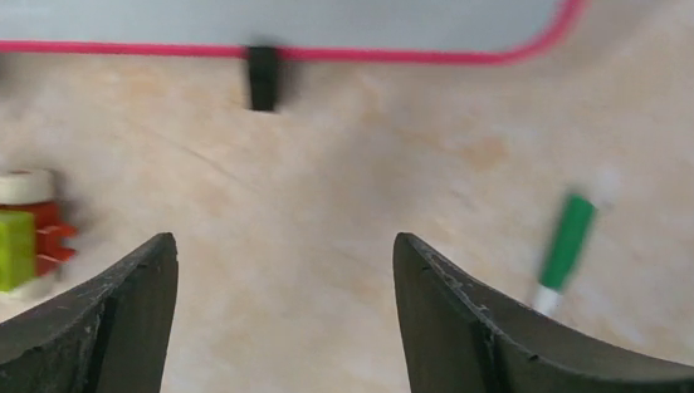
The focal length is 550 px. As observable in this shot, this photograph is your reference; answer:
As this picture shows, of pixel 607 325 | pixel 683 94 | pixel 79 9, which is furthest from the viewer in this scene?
pixel 607 325

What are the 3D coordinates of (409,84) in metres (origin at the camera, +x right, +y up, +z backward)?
(0.027, 0.049, -0.241)

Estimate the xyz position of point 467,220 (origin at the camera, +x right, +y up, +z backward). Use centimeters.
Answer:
(5.3, -1.0, -25.2)

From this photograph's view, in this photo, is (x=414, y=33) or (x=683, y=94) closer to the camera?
(x=414, y=33)

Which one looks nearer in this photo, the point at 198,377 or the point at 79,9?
the point at 79,9

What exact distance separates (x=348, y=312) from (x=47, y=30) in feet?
0.596

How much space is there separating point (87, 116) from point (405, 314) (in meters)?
0.194

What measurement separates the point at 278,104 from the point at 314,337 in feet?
0.371

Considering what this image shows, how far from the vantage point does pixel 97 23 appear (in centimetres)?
20.3

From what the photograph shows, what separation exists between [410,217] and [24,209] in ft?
0.584

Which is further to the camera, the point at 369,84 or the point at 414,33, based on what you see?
the point at 369,84

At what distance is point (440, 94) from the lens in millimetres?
241

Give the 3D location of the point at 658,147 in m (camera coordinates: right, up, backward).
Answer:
(0.132, 0.021, -0.241)

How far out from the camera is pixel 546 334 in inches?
3.33

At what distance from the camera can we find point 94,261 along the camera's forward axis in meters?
0.266

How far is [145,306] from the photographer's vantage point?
106mm

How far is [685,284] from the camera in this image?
0.829 ft

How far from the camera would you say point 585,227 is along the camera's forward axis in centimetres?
24.6

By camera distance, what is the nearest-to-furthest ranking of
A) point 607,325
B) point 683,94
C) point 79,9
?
point 79,9 < point 683,94 < point 607,325

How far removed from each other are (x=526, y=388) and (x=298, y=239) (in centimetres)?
19.7

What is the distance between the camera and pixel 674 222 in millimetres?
247

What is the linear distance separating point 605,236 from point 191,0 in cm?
20.1

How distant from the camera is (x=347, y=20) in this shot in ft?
0.648
